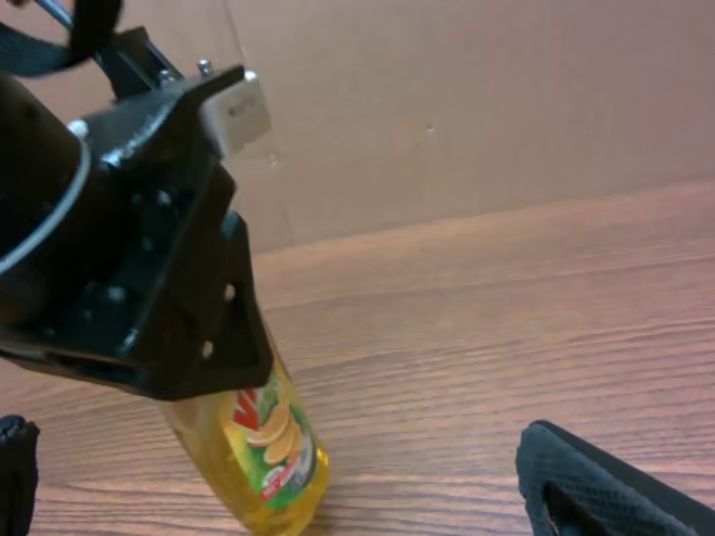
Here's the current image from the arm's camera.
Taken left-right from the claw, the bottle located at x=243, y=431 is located 0.019 metres to the left.
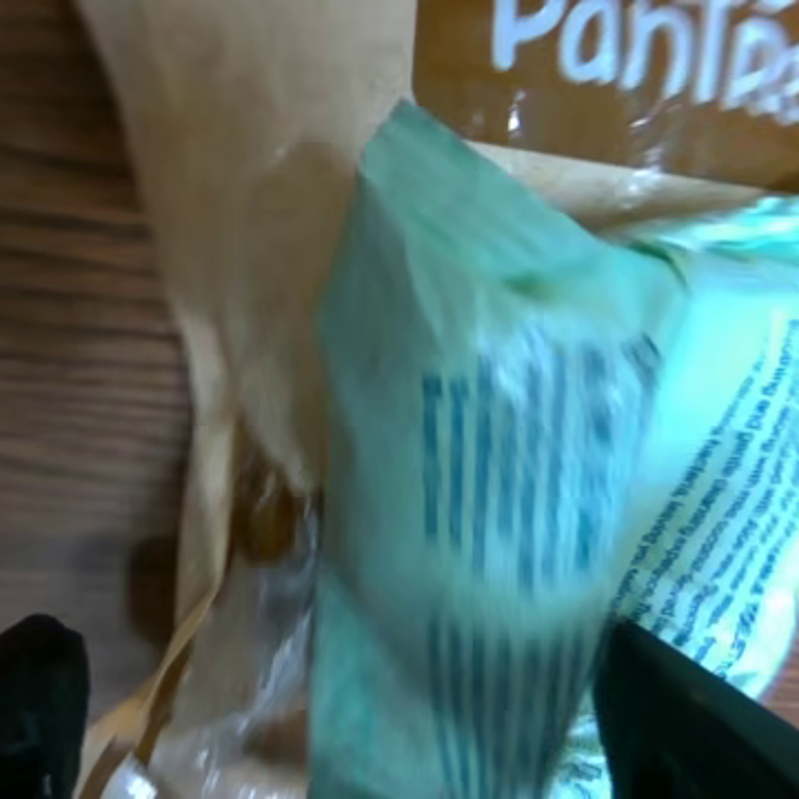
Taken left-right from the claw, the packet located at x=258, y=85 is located 0.010 metres to the left.
